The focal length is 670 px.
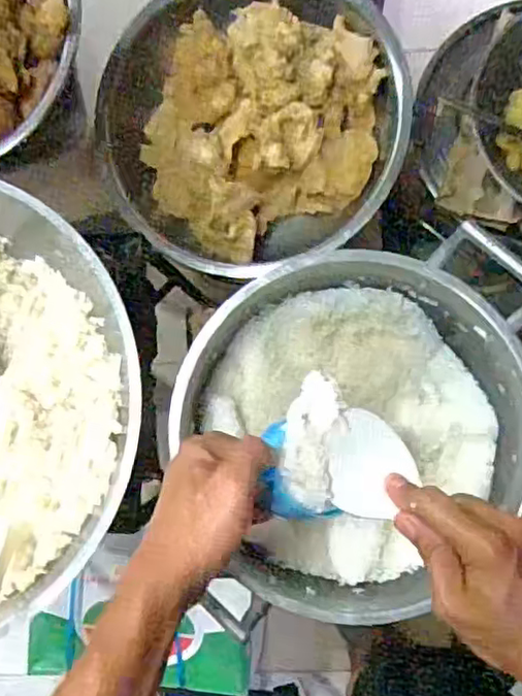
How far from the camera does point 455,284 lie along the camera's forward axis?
0.58 metres

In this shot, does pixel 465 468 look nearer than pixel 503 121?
Yes

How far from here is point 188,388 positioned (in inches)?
22.90

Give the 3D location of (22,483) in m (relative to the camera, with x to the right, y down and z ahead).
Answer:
(-0.236, 0.133, 0.647)

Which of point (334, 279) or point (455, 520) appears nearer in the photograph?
point (455, 520)

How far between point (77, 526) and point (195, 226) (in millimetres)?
510

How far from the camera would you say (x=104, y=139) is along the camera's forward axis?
94.5cm

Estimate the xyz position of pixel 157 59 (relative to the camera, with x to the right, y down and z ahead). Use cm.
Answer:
(-14.5, -40.0, 94.7)

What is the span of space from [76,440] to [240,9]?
0.65m

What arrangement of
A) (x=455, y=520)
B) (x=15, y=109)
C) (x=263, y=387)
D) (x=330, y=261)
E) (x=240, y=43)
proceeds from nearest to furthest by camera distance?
(x=455, y=520) → (x=330, y=261) → (x=263, y=387) → (x=15, y=109) → (x=240, y=43)

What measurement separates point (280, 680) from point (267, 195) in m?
0.91

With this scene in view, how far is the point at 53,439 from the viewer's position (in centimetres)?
65.4

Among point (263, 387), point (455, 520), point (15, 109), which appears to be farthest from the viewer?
point (15, 109)

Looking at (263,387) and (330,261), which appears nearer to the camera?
(330,261)

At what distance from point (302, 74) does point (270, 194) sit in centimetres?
15.9

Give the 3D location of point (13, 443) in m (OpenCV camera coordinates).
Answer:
(-0.245, 0.095, 0.653)

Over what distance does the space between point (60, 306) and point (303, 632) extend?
88.3cm

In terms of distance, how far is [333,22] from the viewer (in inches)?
37.55

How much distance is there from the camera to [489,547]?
0.40 metres

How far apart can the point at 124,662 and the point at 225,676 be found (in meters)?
0.90

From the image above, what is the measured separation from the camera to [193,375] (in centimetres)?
58.5

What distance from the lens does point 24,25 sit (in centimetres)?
79.0

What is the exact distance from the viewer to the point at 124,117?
0.95 meters
